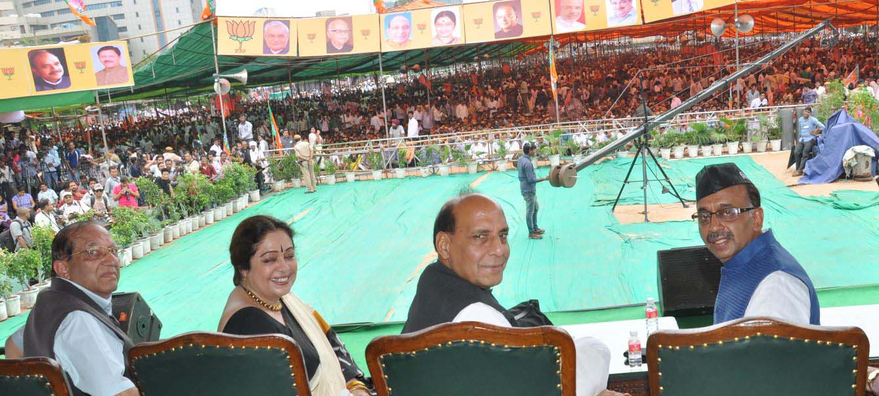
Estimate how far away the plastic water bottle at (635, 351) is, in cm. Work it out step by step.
Edges: (633, 331), (635, 367)
Real size ≈ 13.4 cm
Size in the image = √((635 - 633)² + (367 - 331)²) = 36 px
Focal length ≈ 700 px
Distance = focal length × real size / size in the image = 700 × 13.4 / 36 = 260.6 cm
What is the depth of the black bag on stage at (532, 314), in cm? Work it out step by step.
Edges: (505, 313), (553, 324)
Real size ≈ 13.8 cm
Size in the image = √((553 - 505)² + (324 - 313)²) = 49 px
Distance = focal length × real size / size in the image = 700 × 13.8 / 49 = 197.1 cm
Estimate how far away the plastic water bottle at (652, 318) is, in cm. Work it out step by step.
Edges: (651, 297), (652, 333)
Real size ≈ 15.3 cm
Size in the image = √((652 - 651)² + (333 - 297)²) = 36 px
Distance = focal length × real size / size in the image = 700 × 15.3 / 36 = 297.5 cm
